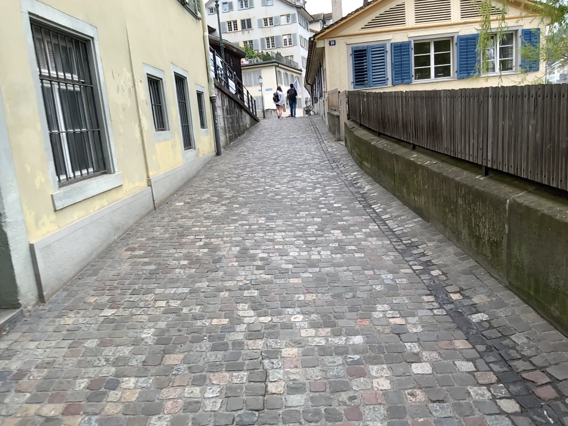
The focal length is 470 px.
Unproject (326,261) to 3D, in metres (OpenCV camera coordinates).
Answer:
(0.40, 0.41, 3.99)

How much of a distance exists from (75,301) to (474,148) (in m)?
3.24

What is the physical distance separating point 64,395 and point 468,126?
11.0ft

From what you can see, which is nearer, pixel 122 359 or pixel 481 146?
pixel 122 359

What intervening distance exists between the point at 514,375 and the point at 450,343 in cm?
38

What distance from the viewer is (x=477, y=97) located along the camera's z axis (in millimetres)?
3582

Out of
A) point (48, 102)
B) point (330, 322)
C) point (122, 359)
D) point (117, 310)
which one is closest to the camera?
point (122, 359)

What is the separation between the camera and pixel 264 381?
2.38 metres

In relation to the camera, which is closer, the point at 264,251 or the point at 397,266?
the point at 397,266

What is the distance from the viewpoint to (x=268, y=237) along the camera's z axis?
4.75 metres

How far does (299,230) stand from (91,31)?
300cm

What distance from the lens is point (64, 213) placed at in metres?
3.85

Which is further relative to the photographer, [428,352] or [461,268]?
[461,268]

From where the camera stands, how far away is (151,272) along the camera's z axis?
12.9ft

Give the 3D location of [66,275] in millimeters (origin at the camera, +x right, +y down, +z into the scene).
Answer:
(-1686, 491, 3750)

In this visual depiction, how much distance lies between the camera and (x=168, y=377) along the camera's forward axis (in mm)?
2465

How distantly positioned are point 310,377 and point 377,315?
31.2 inches

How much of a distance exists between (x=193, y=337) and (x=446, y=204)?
254cm

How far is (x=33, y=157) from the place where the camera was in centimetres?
345

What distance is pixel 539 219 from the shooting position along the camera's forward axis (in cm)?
272

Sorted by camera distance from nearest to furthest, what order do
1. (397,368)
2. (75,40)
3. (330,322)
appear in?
(397,368)
(330,322)
(75,40)

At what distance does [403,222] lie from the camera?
5.00m

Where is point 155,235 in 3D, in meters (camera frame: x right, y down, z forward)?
(-1.31, 0.23, 4.99)
